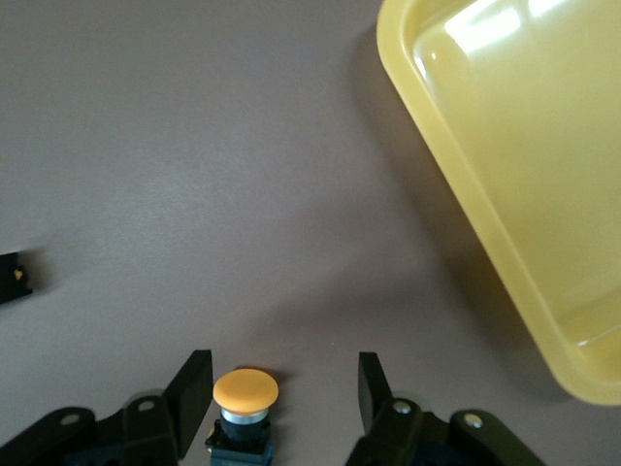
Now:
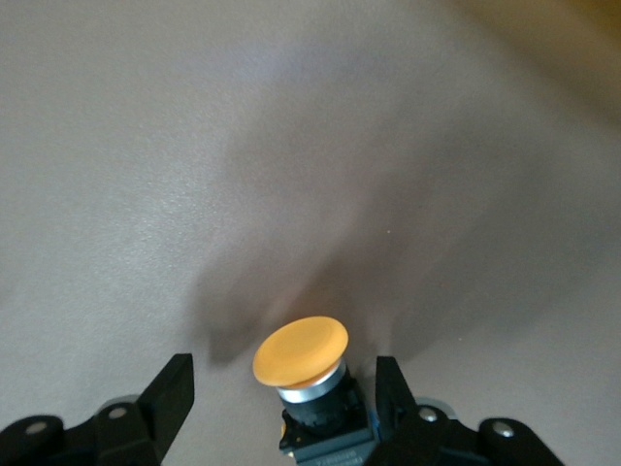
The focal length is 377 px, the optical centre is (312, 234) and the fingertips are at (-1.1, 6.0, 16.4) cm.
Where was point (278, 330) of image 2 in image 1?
[238, 370]
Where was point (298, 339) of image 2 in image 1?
[248, 384]
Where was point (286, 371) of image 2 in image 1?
[233, 400]
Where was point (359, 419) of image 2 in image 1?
[259, 448]
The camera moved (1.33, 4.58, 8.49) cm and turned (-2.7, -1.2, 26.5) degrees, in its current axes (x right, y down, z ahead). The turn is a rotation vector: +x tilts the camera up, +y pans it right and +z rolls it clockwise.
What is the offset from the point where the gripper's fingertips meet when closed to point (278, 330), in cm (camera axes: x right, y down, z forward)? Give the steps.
In image 1: (238, 370)
Lens distortion: small
Corrected for the turn = (238, 370) rotated by (2.7, 1.2, -26.5) degrees = (310, 367)
Disparity in y = 367 - 330 = 37 px
Pixels from centre = 367 - 234 = 133 px
Depth = (focal length * move down - pixels from centre * move ahead) / disparity = (377 * 4.58 - 133 * 8.49) / 37 = (1726.66 - 1129.17) / 37 = 597.49 / 37 = 16.1 cm
Right of the camera = (x - centre x) * depth / focal length = (278 - 312) * 16.1 / 377 = -1.5 cm
Down from the camera = (y - centre y) * depth / focal length = (330 - 234) * 16.1 / 377 = 4.1 cm
From the fingertips = (right, down, depth) - fingertips = (-1.5, 4.1, 16.1) - (-1.1, 6.0, 16.4) = (-0.4, -1.9, -0.3) cm
Between the fingers? no
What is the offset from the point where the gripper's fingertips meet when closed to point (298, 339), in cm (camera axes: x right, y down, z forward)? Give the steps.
In image 1: (248, 384)
Lens distortion: small
Corrected for the turn = (248, 384) rotated by (2.7, 1.2, -26.5) degrees = (325, 375)
Disparity in y = 375 - 339 = 36 px
Pixels from centre = 375 - 234 = 141 px
Depth = (focal length * move down - pixels from centre * move ahead) / disparity = (377 * 4.58 - 141 * 8.49) / 36 = (1726.66 - 1197.09) / 36 = 529.57 / 36 = 14.7 cm
Right of the camera = (x - centre x) * depth / focal length = (298 - 312) * 14.7 / 377 = -0.5 cm
Down from the camera = (y - centre y) * depth / focal length = (339 - 234) * 14.7 / 377 = 4.1 cm
From the fingertips = (right, down, depth) - fingertips = (-0.5, 4.1, 14.7) - (-1.1, 6.0, 16.4) = (0.6, -1.9, -1.7) cm
Between the fingers? no
